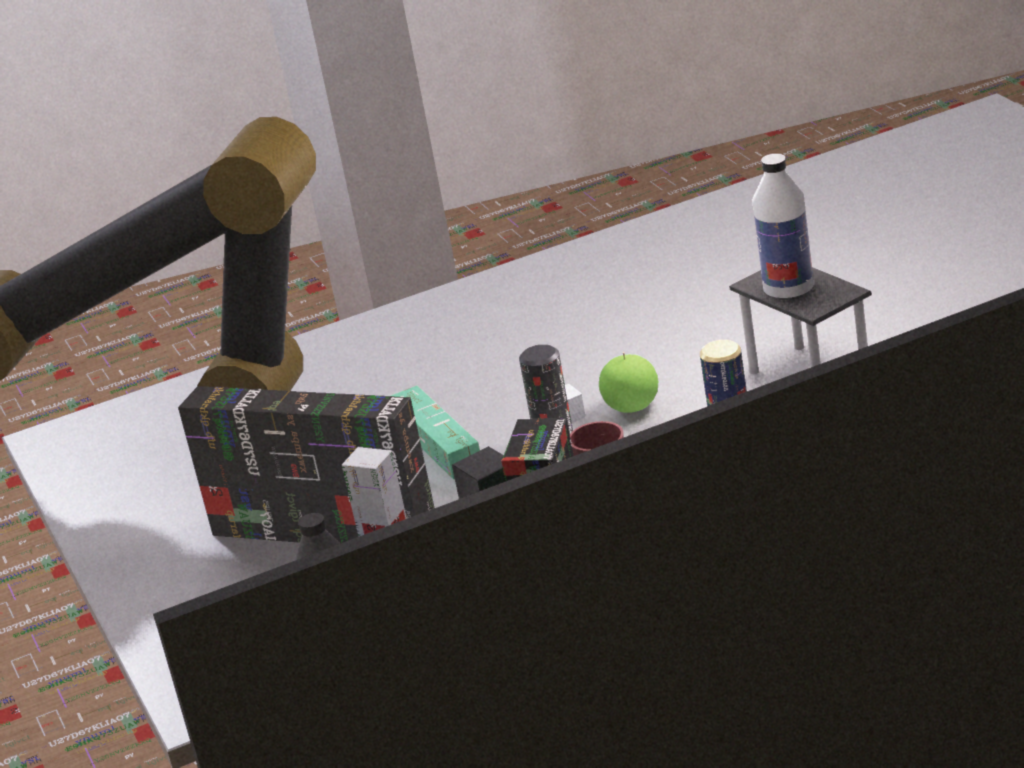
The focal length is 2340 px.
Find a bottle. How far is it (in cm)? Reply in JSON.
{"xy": [782, 232], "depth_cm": 300.1}
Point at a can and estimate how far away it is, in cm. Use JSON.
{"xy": [544, 383], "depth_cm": 301.5}
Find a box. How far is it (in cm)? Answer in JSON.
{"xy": [294, 457], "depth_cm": 290.0}
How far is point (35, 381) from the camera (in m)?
5.185
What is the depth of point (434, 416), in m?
3.115
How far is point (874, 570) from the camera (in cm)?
252.6
